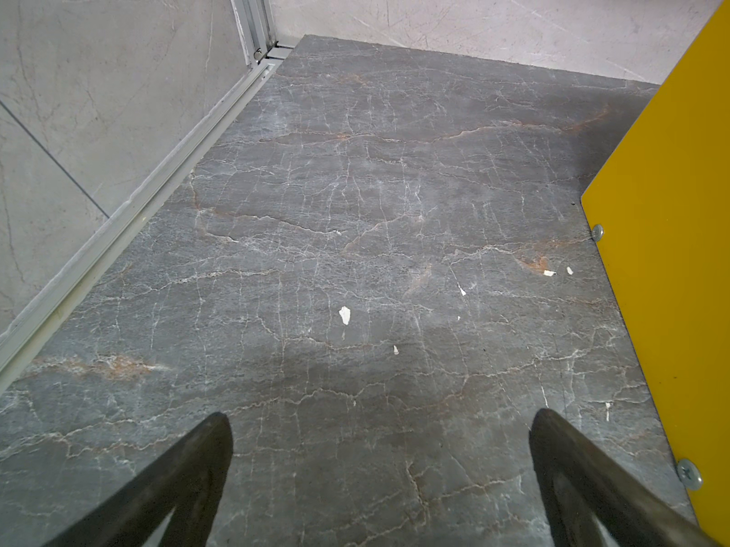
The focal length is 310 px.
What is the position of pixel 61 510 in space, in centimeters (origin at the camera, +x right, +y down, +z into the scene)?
(-12.3, 9.0, 13.5)

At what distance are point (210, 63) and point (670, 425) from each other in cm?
46.8

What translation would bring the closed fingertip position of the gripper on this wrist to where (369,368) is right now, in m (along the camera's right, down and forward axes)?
(-0.003, -0.001, 0.063)

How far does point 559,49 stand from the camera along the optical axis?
325 mm

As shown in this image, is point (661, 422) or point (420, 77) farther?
point (420, 77)

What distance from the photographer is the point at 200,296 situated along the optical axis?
0.185m

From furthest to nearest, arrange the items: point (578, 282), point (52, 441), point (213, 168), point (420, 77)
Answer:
point (420, 77)
point (213, 168)
point (578, 282)
point (52, 441)

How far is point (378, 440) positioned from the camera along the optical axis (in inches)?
5.64

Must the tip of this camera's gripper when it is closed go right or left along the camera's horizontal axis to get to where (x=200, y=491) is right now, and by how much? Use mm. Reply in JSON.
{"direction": "left", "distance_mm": 50}

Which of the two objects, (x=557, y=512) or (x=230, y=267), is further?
(x=230, y=267)

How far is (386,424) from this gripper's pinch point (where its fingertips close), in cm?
5.4

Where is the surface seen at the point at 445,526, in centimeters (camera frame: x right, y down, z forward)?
(3.3, 9.6, 12.7)

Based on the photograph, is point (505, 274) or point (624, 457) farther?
point (505, 274)

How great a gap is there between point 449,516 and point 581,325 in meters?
0.118

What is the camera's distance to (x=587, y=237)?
0.200m

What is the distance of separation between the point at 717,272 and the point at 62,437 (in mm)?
292

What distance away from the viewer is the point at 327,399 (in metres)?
0.153

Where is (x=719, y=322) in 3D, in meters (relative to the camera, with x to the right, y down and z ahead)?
(0.143, 0.019, 0.116)

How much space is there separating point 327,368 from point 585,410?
129 mm

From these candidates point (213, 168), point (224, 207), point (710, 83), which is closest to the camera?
point (710, 83)

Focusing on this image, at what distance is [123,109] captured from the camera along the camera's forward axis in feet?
0.888

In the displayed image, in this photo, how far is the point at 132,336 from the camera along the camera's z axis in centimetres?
17.4

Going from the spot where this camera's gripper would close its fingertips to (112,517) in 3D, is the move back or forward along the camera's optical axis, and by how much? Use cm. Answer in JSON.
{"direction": "back", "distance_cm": 3.4}

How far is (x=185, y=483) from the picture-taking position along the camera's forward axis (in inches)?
3.15

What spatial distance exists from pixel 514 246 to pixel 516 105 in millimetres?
168

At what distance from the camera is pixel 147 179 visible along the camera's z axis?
30.5 centimetres

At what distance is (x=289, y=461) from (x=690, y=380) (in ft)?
0.583
